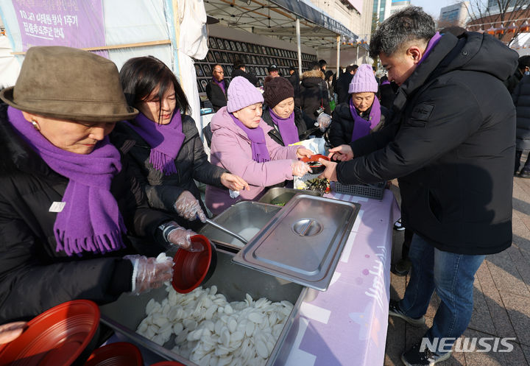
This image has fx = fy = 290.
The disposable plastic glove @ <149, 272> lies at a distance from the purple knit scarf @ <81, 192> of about 30.5 cm.
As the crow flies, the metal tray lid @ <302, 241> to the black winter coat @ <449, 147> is 56.7 cm.
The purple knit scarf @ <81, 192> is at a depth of 83.0 cm.
